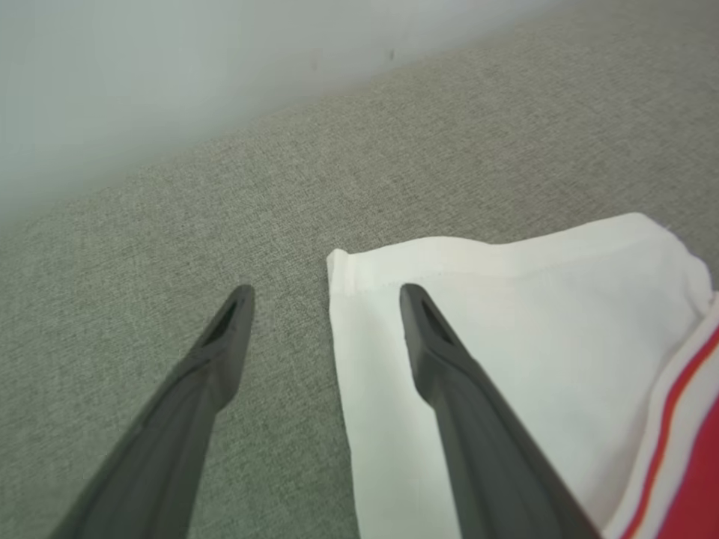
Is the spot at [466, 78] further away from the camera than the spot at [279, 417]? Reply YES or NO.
YES

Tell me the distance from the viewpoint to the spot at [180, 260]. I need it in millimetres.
roughly 136 millimetres

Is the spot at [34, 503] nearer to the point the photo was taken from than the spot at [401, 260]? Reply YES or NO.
YES

